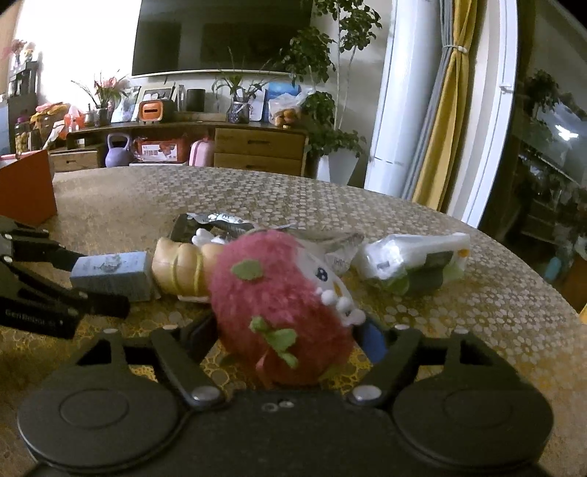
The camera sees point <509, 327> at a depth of 8.5 in.
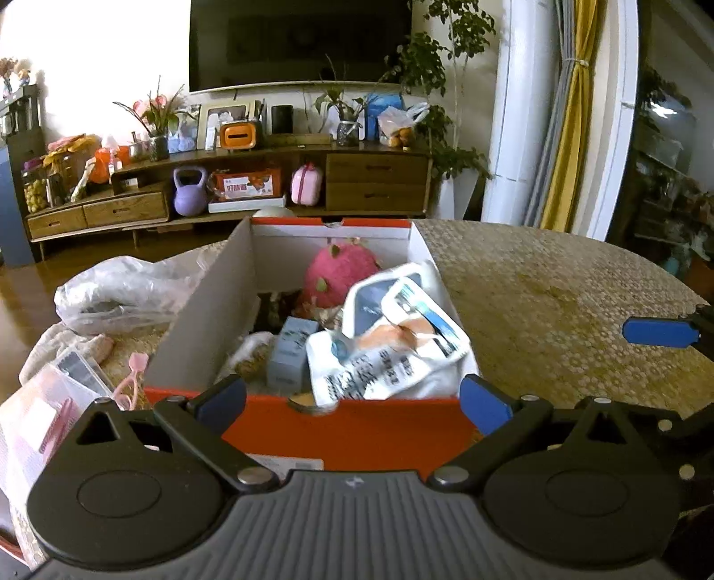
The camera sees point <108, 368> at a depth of 12.0 in.
